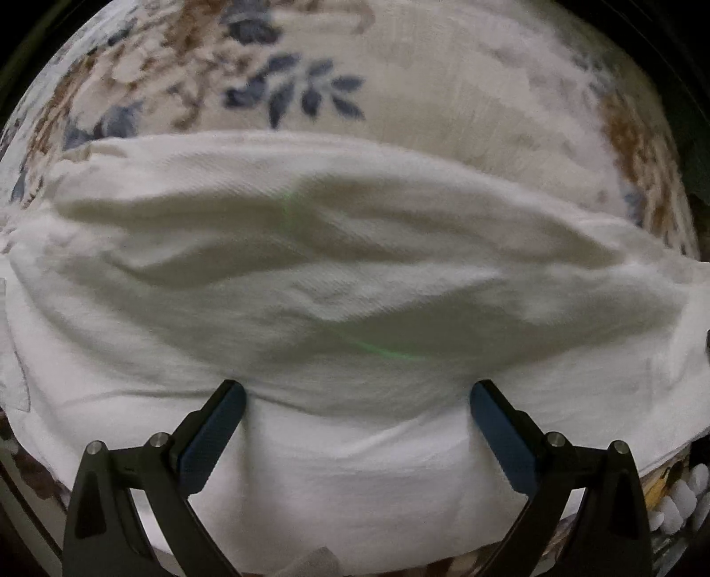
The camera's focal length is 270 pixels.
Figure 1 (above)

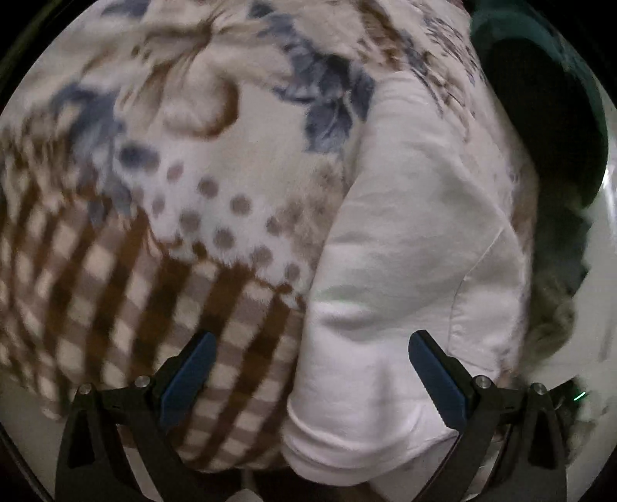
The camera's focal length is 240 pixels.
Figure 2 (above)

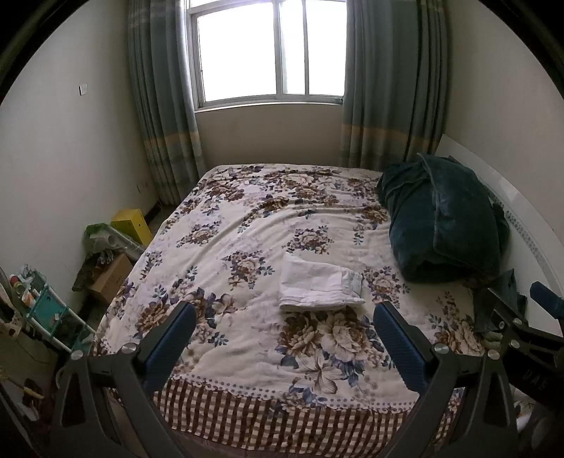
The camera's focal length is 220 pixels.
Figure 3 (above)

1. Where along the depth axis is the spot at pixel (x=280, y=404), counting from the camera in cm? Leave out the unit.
48.8
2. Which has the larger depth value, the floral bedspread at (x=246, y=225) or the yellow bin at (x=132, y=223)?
yellow bin
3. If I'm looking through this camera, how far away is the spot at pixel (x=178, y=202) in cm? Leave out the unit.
221.3
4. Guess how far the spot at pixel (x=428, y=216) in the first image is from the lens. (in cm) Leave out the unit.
9.7
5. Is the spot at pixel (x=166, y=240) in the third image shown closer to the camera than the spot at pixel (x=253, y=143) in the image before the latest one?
no
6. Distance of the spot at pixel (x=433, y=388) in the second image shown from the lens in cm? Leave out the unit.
7.7
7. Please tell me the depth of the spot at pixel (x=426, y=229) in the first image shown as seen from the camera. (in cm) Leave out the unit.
9.8
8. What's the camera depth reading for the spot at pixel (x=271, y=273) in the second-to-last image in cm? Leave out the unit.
12.1
